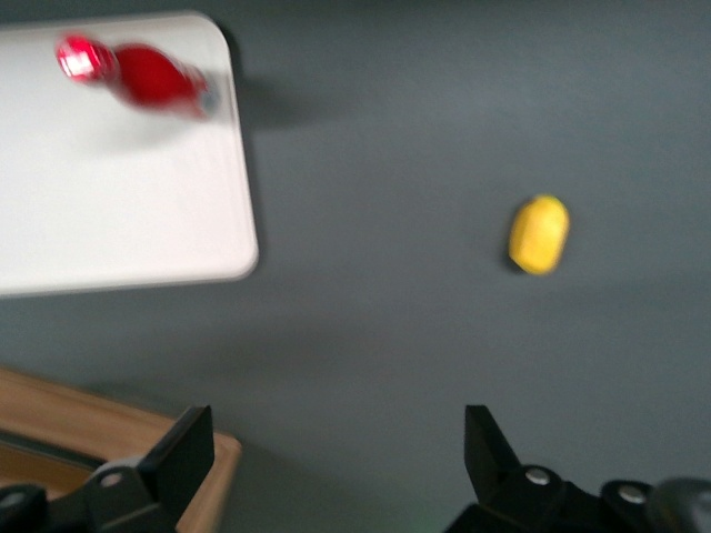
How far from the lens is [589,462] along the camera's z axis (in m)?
0.553

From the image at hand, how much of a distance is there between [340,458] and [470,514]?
0.515 m

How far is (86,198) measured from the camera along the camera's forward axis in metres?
0.461

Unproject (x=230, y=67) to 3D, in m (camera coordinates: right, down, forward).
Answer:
(-0.131, -0.202, 0.429)

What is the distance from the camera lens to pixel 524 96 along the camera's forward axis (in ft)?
1.442

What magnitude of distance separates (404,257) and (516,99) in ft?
0.660

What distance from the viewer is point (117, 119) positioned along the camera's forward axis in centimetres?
44.2

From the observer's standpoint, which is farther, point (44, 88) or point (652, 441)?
point (652, 441)

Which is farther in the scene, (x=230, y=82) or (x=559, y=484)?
(x=230, y=82)

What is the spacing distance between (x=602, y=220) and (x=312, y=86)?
347 millimetres

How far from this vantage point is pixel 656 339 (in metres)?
0.510

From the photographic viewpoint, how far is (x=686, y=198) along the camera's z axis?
1.534 ft

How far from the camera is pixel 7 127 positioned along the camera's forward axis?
1.455 feet

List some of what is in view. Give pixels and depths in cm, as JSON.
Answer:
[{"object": "bottle", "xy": [140, 77], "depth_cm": 31.0}, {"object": "pale tray", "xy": [123, 200], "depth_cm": 46.2}]

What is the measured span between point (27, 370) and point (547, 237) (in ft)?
2.032

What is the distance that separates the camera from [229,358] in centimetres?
51.2

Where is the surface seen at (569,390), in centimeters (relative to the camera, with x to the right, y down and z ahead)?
(25.8, 15.3, 52.6)
